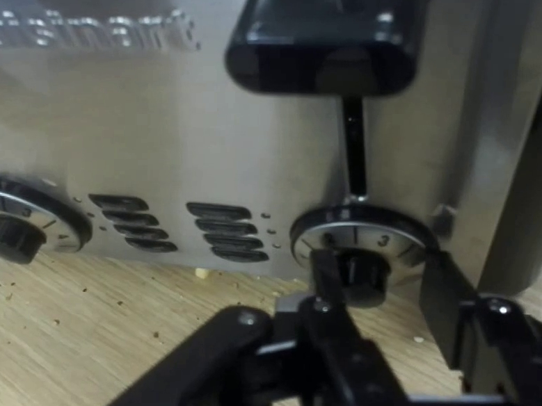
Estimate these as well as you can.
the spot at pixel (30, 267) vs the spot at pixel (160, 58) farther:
spot at pixel (30, 267)
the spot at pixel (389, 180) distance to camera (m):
0.144
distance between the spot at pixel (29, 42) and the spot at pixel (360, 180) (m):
0.095
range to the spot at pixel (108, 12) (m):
0.122
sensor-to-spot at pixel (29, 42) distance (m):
0.136
